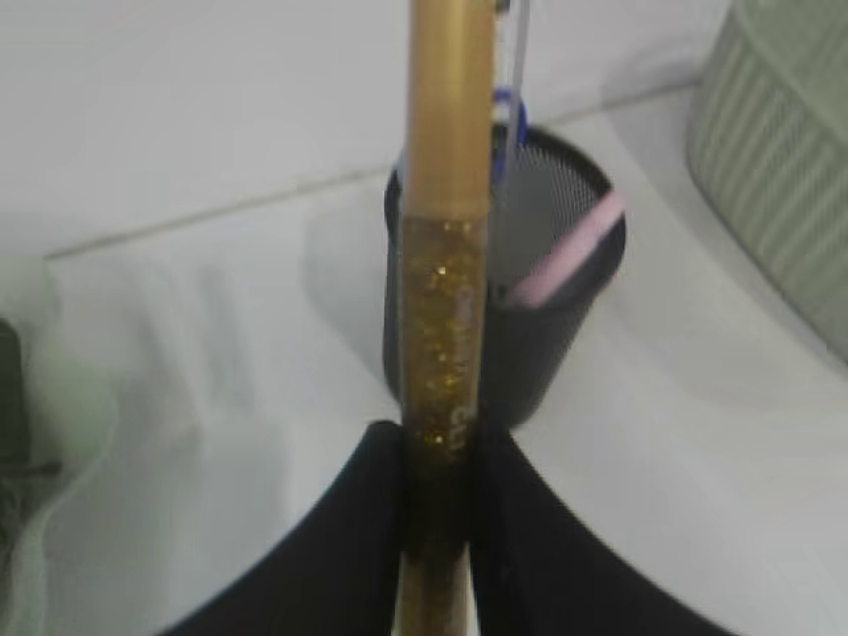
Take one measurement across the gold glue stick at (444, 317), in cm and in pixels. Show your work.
Real size ≈ 1.3 cm
Opposite edges: (399, 316), (482, 319)
Apparent size = √((482 − 399)² + (319 − 316)²) = 83 px
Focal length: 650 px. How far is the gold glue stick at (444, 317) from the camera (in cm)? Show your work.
Distance = focal length × real size / apparent size = 650 × 1.3 / 83 = 10.2 cm
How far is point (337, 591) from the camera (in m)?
0.069
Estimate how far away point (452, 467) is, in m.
0.105
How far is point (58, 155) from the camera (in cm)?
37.6
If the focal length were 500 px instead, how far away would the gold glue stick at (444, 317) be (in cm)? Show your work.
Distance = focal length × real size / apparent size = 500 × 1.3 / 83 = 7.8 cm
